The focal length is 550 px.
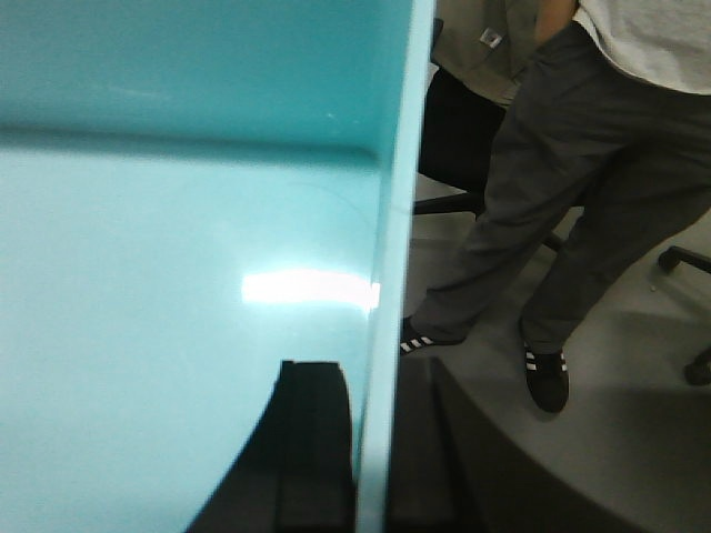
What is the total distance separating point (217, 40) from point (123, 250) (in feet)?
0.308

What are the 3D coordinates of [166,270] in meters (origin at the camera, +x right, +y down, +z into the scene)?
(-0.080, 0.009, 0.232)

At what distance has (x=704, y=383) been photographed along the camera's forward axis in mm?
1283

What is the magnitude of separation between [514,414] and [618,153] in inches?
24.21

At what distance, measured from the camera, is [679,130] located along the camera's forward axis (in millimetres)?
780

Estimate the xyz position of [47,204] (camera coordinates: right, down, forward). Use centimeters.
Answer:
(-13.0, -1.9, 23.5)

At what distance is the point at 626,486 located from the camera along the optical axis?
1141 mm

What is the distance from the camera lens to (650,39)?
693 mm

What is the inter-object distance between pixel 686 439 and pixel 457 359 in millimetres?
521

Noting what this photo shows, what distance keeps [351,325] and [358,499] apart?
0.480ft

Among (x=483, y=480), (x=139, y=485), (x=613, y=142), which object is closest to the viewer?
(x=483, y=480)

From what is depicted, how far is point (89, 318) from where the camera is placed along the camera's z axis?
8.88 inches

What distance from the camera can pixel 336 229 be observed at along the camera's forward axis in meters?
0.247

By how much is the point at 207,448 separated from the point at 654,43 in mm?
727

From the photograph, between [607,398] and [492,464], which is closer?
[492,464]

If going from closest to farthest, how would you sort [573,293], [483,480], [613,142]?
[483,480] → [613,142] → [573,293]

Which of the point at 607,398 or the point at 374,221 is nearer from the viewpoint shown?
the point at 374,221

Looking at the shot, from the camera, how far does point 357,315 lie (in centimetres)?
22.8

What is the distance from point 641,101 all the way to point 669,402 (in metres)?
0.813

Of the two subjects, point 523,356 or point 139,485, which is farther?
point 523,356

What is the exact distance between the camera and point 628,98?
0.771 m

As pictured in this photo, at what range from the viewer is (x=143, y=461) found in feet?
0.681

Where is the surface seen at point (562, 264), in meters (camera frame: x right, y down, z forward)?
(0.430, 0.034, 1.145)
